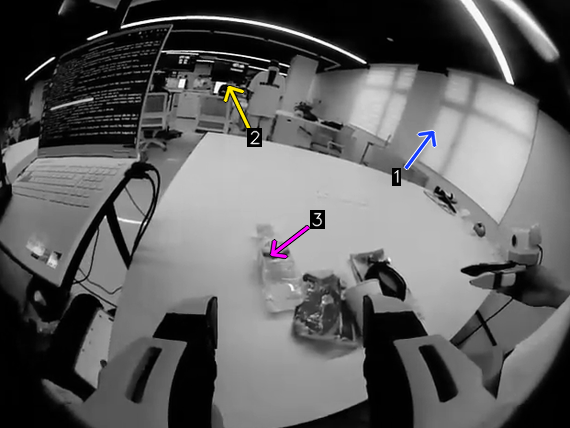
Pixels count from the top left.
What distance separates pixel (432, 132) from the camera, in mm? I'd say 2132 millimeters.
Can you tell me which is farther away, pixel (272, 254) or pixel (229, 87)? It would be pixel (229, 87).
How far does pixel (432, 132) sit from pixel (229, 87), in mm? Around 3151 millimeters, point to point.
